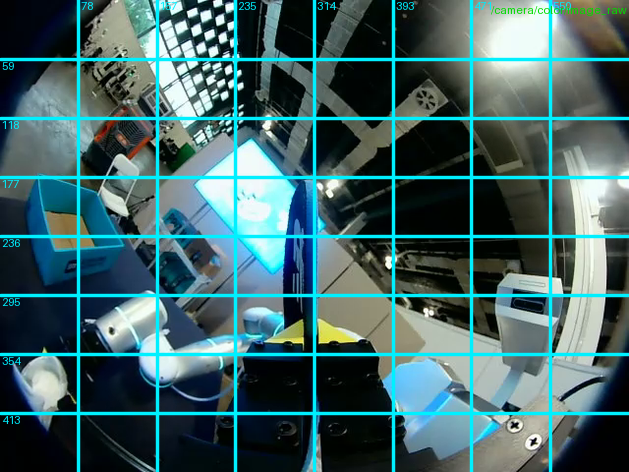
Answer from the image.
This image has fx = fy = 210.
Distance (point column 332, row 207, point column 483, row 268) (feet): 22.2
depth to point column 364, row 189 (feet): 25.1
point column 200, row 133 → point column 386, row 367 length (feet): 35.0
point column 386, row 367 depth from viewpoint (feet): 7.3
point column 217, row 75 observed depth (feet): 19.5
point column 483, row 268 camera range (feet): 16.6
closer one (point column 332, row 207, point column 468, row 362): point column 468, row 362
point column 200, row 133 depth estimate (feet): 25.4
